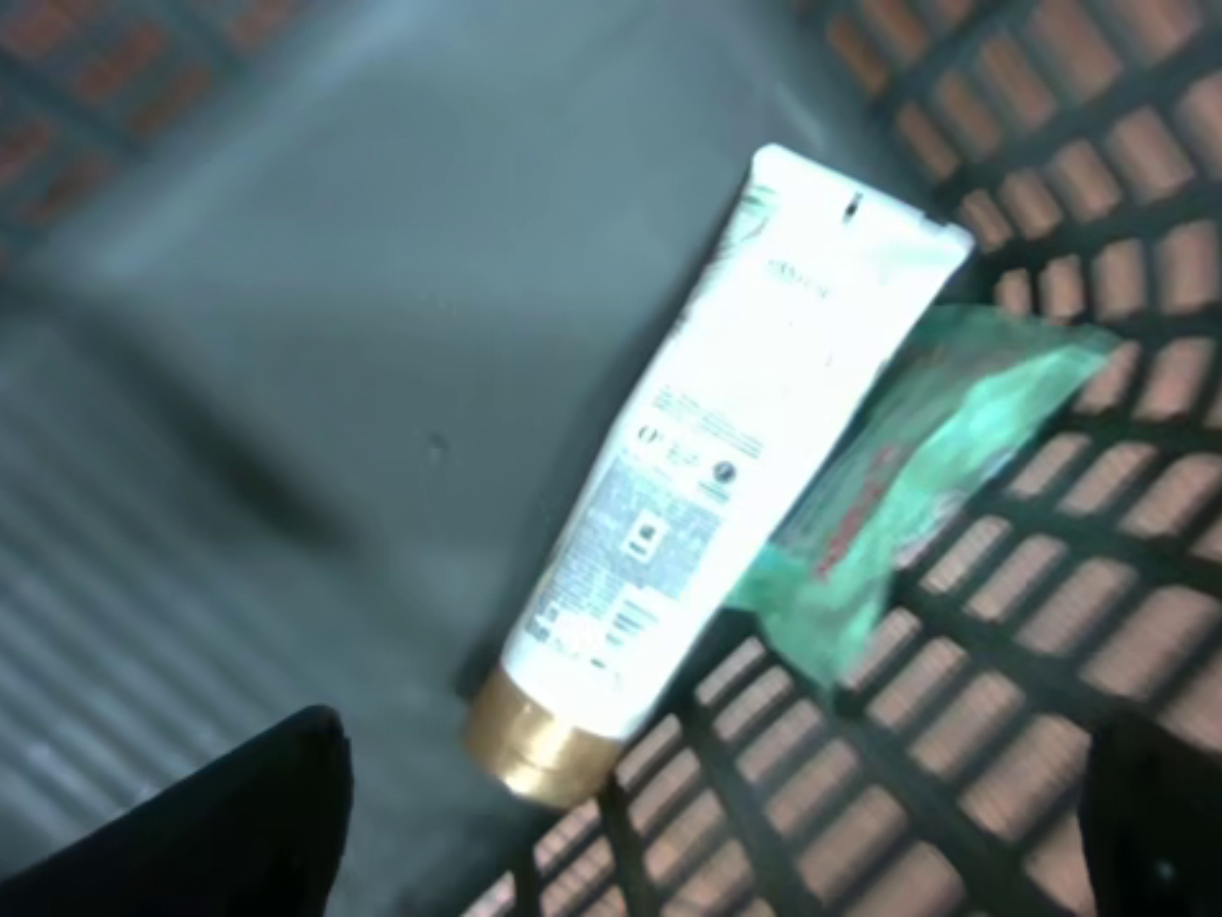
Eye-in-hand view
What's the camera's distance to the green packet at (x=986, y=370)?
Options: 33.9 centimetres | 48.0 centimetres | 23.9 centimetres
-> 23.9 centimetres
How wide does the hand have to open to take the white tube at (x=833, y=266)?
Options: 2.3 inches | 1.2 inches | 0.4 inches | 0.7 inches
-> 2.3 inches
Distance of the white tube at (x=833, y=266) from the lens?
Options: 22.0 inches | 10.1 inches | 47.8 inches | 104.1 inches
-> 10.1 inches
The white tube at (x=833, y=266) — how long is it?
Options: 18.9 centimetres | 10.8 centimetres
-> 18.9 centimetres
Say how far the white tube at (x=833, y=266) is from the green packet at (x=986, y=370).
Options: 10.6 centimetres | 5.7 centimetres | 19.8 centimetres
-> 5.7 centimetres
